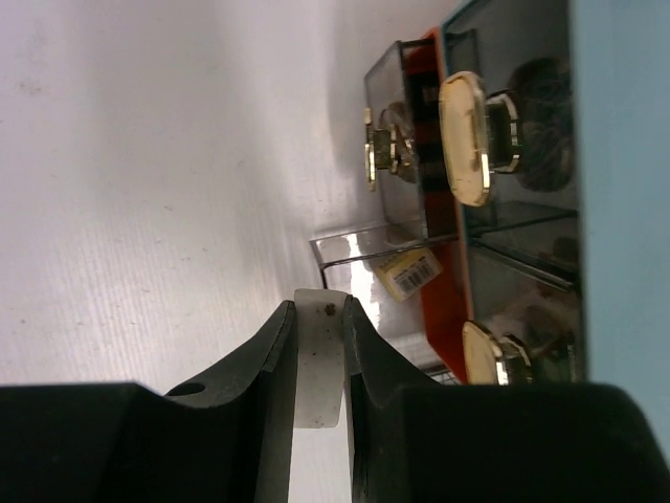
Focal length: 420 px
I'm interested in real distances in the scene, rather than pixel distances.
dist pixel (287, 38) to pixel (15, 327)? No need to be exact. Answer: Around 0.21 metres, point to point.
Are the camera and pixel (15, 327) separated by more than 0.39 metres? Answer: nope
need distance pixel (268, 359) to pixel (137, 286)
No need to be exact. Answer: Estimated: 0.17 metres.
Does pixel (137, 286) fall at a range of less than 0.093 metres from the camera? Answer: nope
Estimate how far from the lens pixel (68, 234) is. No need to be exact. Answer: Maybe 0.22 metres.
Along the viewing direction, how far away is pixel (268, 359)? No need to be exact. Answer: The camera is 0.09 metres from pixel (268, 359).
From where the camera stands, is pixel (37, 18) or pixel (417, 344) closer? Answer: Should be pixel (37, 18).
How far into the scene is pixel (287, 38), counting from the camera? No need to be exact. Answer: Pixel (287, 38) sits about 0.21 metres away.
